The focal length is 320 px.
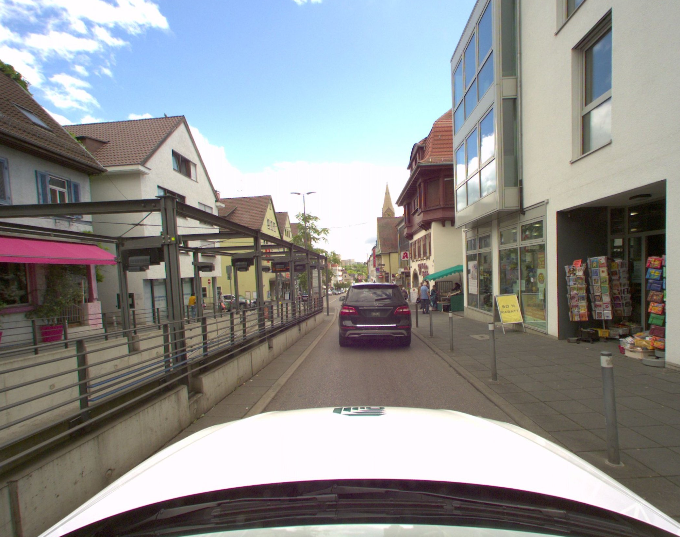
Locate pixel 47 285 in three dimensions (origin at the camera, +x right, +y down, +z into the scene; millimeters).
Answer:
(-10757, 662, 12285)

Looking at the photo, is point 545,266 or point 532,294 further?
point 532,294

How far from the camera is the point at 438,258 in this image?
65.9ft

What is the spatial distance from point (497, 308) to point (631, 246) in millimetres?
3459

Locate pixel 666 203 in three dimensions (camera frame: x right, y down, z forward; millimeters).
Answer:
(5088, -988, 4736)

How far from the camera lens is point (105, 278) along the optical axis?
18056 millimetres

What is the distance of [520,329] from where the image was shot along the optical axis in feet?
30.2

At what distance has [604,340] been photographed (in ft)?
22.3

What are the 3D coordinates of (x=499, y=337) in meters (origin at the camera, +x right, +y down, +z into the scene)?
(4.32, 1.86, 8.25)

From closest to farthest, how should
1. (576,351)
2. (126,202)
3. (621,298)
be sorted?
(126,202)
(576,351)
(621,298)

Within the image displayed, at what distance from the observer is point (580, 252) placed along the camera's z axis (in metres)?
7.41

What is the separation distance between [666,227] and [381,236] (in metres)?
53.5

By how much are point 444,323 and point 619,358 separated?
696 centimetres

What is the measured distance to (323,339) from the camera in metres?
9.57

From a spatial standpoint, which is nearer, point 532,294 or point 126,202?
point 126,202

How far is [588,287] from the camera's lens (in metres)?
7.30

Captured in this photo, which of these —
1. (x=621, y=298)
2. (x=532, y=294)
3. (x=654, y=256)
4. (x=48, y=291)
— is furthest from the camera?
(x=48, y=291)

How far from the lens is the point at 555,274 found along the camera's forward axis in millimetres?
7508

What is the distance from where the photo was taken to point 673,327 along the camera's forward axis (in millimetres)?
4617

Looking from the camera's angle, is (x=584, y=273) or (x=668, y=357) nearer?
(x=668, y=357)

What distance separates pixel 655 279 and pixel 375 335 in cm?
532

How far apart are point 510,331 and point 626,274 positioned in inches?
123

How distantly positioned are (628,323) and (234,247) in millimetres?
10460
